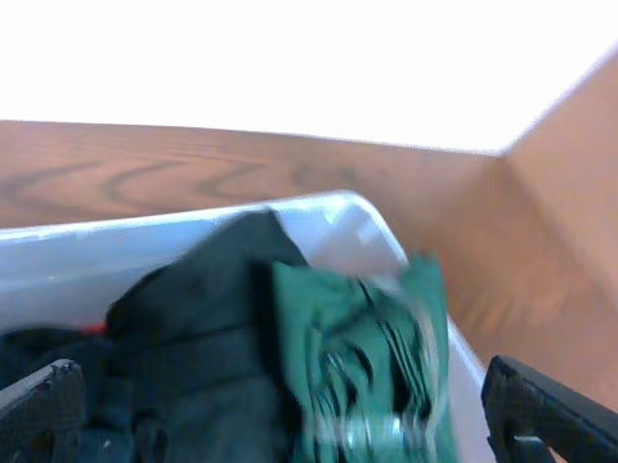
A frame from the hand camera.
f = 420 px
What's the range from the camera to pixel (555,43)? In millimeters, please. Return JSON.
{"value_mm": 713}
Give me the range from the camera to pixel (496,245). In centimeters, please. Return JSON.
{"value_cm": 66.2}
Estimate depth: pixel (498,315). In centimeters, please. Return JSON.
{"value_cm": 56.1}
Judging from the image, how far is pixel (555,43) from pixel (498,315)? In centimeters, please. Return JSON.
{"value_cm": 47.2}
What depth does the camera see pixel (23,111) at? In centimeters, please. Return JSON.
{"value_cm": 41.2}
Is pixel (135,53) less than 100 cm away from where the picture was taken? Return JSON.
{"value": true}
